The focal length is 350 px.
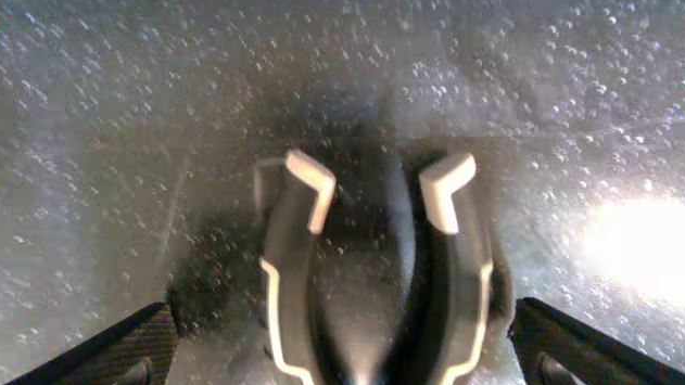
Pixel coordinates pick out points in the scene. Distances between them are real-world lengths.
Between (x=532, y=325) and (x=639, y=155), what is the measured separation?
5.6cm

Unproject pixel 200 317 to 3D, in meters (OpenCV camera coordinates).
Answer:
(-0.039, 0.034, 0.095)

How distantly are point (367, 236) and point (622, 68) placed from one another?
0.079m

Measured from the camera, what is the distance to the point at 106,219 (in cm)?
8.9

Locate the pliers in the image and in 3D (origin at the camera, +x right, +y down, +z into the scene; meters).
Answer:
(294, 247), at (-0.011, 0.013, 0.080)

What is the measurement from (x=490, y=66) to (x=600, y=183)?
45mm

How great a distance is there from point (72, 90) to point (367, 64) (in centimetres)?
7.2

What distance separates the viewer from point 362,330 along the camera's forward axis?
100 millimetres

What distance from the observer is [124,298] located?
0.093 meters

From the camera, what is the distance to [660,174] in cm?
9.8

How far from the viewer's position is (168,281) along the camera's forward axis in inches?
3.67

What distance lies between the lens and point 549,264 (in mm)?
100

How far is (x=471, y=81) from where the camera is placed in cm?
9.0

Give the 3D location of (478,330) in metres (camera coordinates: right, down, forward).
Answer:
(0.033, 0.034, 0.086)

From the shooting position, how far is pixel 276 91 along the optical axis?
0.284ft
